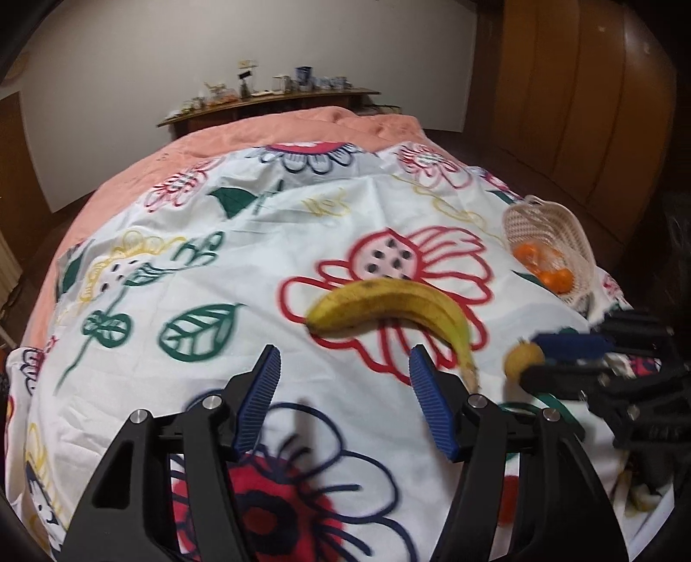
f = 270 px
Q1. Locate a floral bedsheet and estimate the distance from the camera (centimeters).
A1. (x=258, y=268), 22.6 centimeters

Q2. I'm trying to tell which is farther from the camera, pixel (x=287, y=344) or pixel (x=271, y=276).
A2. Pixel (x=271, y=276), by depth.

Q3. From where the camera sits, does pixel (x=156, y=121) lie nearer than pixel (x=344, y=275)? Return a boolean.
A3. false

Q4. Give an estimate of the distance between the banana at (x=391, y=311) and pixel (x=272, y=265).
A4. Approximately 11.2 centimeters.

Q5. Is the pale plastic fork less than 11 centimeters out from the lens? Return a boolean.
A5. The camera can't see the pale plastic fork from here.

